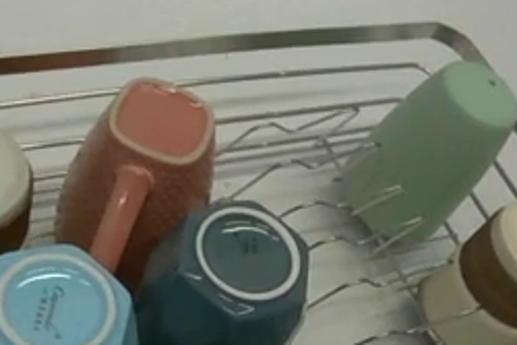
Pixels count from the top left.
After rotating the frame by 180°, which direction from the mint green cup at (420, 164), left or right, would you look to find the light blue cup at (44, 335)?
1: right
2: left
1
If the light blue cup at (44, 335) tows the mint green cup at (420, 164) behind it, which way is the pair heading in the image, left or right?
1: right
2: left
2
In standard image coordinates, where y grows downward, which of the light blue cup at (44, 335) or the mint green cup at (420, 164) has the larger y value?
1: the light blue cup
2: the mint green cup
1
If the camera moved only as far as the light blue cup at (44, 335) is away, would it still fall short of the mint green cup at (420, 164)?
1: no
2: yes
2
